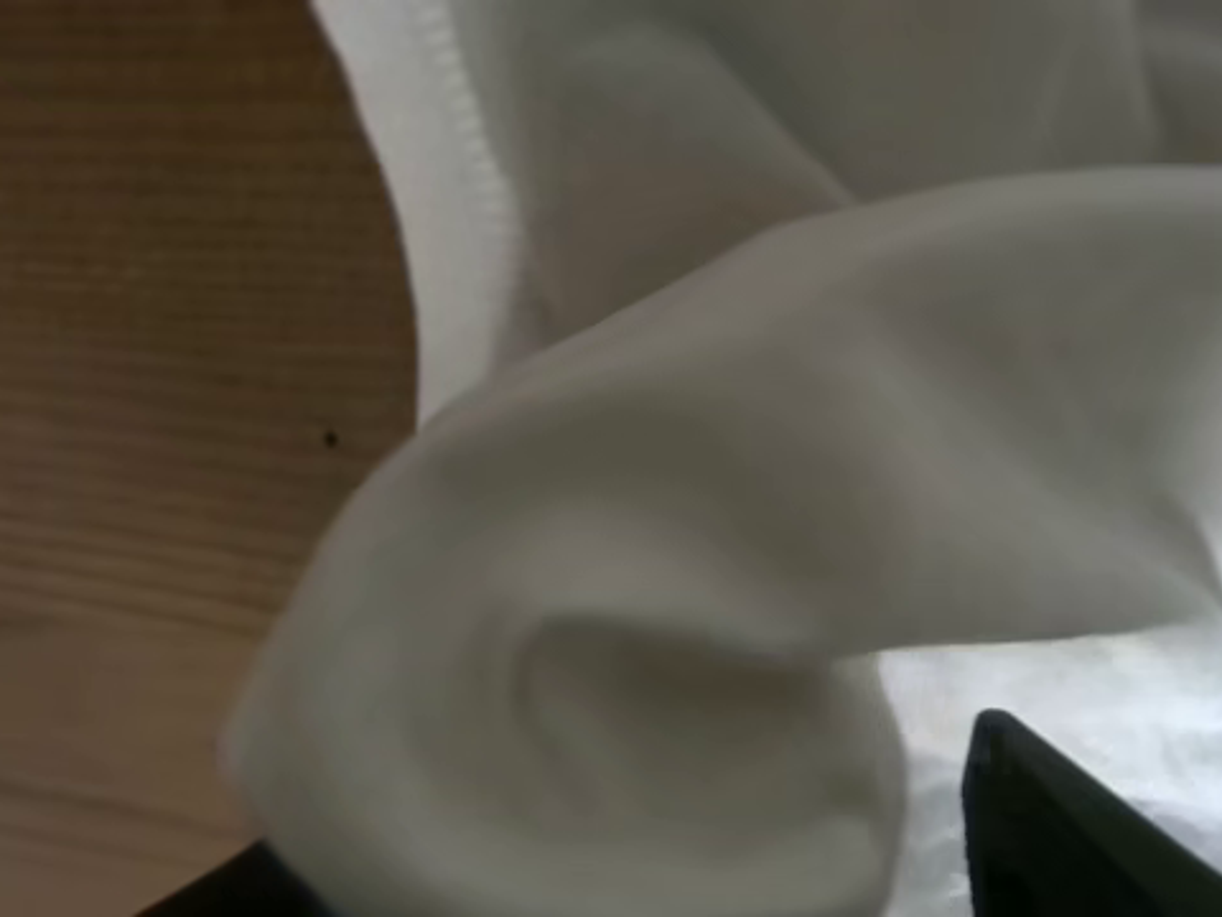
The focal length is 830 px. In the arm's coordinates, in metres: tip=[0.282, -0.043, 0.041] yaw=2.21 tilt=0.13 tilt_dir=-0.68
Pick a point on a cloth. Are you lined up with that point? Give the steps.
Cloth: pixel (1019, 383)
Spot straight below the gripper: (743, 532)
Error right in the picture ≈ 0.039 m
Error up in the picture ≈ 0.028 m
Picture right, in the arm's axes = (cos(yaw), sin(yaw)) = (cos(2.21), sin(2.21)) = (-0.597, 0.803)
Picture up, in the arm's axes = (-sin(yaw), cos(yaw)) = (-0.803, -0.597)
Move = error right * picture right + error up * picture up = 0.039 * (-0.597, 0.803) + 0.028 * (-0.803, -0.597) = (-0.046, 0.015) m
Target = tip + move = (0.282, -0.043) + (-0.046, 0.015) = (0.236, -0.028) m
Length of the move = sqrt((-0.046)^2 + 0.015^2) = 0.048 m
Lined up (within 0.02 m)? 0.048 >= 0.02, so no
